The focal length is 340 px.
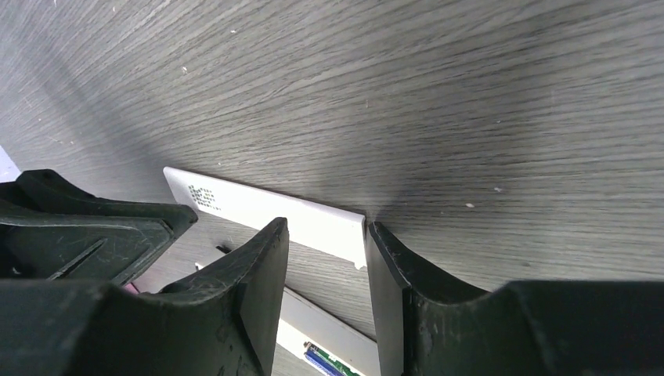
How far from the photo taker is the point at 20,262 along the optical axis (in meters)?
0.184

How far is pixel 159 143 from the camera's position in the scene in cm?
22.2

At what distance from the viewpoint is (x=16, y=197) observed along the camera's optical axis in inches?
8.13

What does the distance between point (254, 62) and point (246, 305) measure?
0.105 metres

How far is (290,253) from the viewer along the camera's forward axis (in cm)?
20.0

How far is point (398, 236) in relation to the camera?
14.6cm

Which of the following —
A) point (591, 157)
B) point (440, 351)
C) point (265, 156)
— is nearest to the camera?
point (440, 351)

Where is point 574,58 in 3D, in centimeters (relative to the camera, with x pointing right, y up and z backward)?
(6.0, 3.3, -8.4)

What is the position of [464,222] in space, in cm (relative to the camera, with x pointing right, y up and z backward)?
(4.8, -1.2, -12.4)

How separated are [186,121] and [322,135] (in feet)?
0.313

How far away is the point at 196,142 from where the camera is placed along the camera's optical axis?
19.7 cm

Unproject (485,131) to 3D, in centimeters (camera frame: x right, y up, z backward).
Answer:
(4.7, 1.8, -10.4)

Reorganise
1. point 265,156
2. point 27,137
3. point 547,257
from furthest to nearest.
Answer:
point 27,137 → point 265,156 → point 547,257

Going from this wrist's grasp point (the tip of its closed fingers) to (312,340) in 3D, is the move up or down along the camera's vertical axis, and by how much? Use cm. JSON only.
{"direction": "down", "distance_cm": 7.2}

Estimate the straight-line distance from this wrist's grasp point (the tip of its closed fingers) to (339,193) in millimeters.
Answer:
16

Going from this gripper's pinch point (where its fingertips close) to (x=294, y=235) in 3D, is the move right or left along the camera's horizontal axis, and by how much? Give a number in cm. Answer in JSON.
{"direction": "left", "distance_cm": 1.9}

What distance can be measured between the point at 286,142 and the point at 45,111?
0.301 metres

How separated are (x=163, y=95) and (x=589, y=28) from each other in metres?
0.195

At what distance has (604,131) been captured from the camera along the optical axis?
0.088 meters

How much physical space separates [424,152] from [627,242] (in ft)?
0.212

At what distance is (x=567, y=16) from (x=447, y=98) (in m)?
0.035

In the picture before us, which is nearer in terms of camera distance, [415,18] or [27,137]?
[415,18]

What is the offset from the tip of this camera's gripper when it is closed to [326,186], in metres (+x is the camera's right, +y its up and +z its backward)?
(0.000, 0.018, -0.006)

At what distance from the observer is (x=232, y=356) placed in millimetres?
67

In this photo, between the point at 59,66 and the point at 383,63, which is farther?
the point at 59,66

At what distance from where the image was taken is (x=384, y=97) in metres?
0.117

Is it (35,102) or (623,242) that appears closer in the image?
(623,242)
